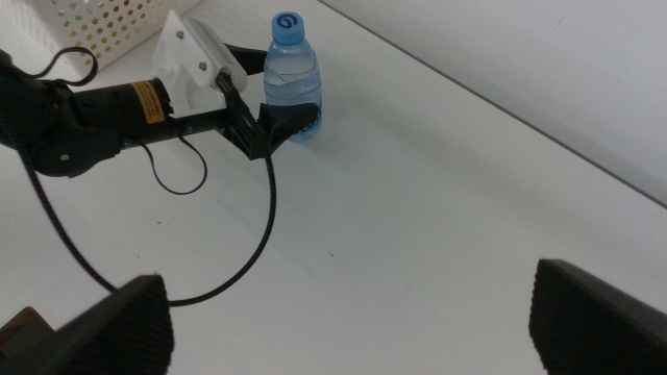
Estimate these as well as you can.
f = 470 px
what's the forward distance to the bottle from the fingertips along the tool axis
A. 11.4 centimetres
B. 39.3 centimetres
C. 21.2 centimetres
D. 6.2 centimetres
B.
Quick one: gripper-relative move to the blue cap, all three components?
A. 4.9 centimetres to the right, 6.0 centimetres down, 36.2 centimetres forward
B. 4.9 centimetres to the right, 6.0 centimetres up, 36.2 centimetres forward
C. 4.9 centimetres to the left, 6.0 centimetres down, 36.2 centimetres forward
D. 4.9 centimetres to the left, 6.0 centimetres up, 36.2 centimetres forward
D.
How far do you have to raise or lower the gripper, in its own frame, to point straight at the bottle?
0.7 centimetres up
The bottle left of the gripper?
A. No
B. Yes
B.
